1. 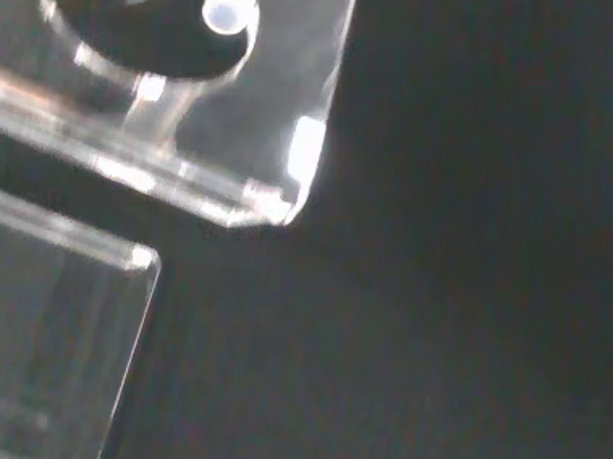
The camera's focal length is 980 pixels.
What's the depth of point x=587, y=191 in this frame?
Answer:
523 mm.
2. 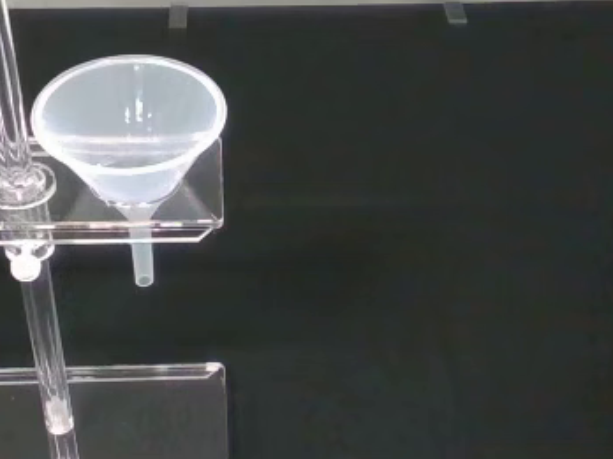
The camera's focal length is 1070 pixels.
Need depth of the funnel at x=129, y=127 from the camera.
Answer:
529 mm.
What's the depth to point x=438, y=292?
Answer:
744 mm.
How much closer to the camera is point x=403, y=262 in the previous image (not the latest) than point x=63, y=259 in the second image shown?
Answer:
304 mm.
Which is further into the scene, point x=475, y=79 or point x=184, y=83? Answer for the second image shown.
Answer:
Point x=475, y=79.
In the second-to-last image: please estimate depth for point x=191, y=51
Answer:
454 mm.
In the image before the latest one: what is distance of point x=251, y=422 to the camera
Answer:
383 mm.
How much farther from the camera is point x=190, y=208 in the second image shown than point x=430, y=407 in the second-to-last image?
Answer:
84 mm.
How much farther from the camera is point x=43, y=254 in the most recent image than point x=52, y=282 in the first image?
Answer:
151 mm.
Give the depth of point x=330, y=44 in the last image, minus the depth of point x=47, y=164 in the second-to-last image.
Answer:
611 mm.
